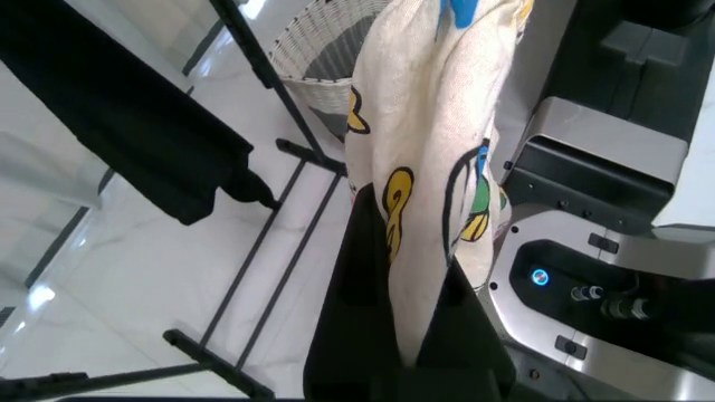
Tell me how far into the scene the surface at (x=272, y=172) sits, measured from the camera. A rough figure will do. about 1.29 meters
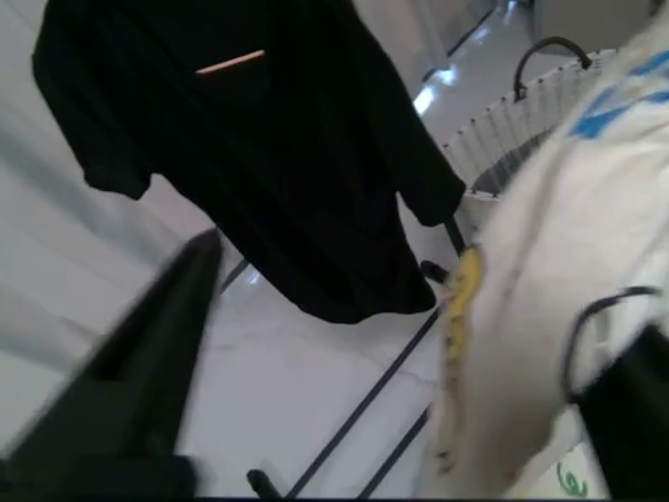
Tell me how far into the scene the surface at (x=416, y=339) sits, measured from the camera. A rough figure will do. about 1.19 meters
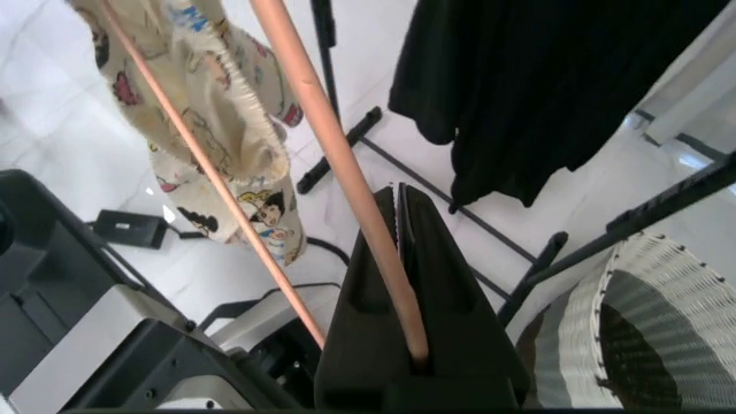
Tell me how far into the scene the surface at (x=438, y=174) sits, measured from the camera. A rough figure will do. about 1.24 meters
